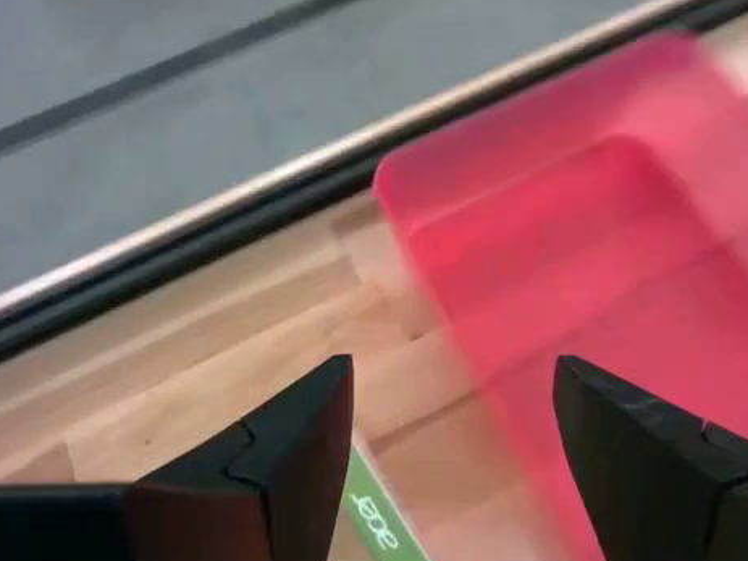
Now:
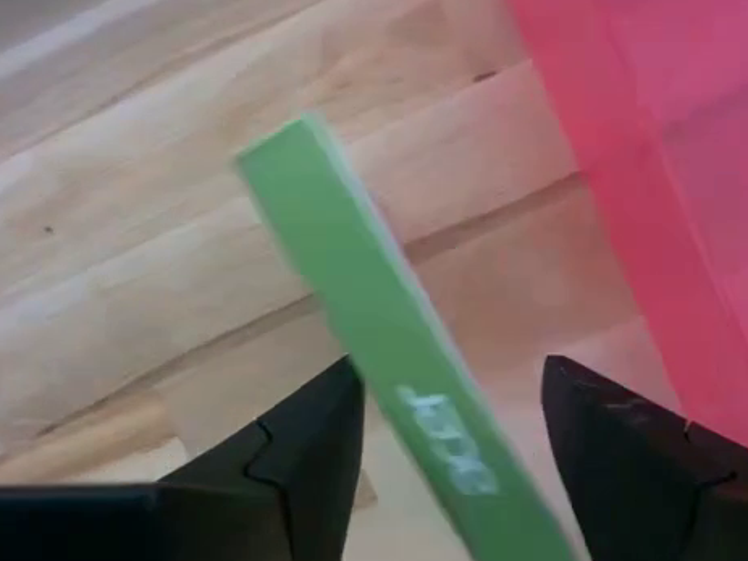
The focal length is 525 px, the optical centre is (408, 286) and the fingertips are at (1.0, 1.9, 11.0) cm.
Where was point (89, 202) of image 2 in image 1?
[177, 422]
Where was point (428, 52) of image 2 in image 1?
[383, 326]
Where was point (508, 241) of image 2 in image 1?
[434, 435]
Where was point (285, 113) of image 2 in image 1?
[302, 363]
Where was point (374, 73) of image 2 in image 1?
[353, 338]
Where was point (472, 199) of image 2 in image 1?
[412, 409]
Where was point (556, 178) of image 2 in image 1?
[460, 395]
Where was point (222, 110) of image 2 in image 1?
[266, 362]
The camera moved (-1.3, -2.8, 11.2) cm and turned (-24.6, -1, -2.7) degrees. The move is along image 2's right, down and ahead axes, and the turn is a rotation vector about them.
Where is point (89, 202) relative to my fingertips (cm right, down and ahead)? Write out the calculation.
In image 1: (177, 422)
Lens distortion: small
With the camera's turn undone = (177, 422) rotated by (24.6, 1, 2.7) degrees = (190, 182)
Parallax in x = 190 - 89 = 101 px
Pixels from centre = 190 - 408 = -218 px
Depth = (focal length * move right - pixels from centre * move ahead) / parallax = (525 * (-1.3) - (-218) * 11.2) / 101 = (-682.5 - (-2441.6)) / 101 = 1759.1 / 101 = 17.4 cm
Right of the camera = (x - centre x) * depth / focal length = (89 - 408) * 17.4 / 525 = -10.6 cm
Down from the camera = (y - centre y) * depth / focal length = (202 - 286) * 17.4 / 525 = -2.8 cm
Offset = (right, down, depth) - fingertips = (-10.6, -2.8, 17.4) - (1.0, 1.9, 11.0) = (-11.6, -4.7, 6.4) cm
Would the fingertips close on that exact spot? no
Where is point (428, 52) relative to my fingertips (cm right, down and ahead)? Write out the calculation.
In image 1: (383, 326)
Lens distortion: small, but there's too little parallax to triangulate reliably
Depth by eye ≈ 16.6 cm
Right of the camera = (x - centre x) * depth / focal length = (428 - 408) * 16.6 / 525 = 0.6 cm
Down from the camera = (y - centre y) * depth / focal length = (52 - 286) * 16.6 / 525 = -7.4 cm
Offset = (right, down, depth) - fingertips = (0.6, -7.4, 16.6) - (1.0, 1.9, 11.0) = (-0.4, -9.3, 5.6) cm
Would the fingertips close on that exact spot? no
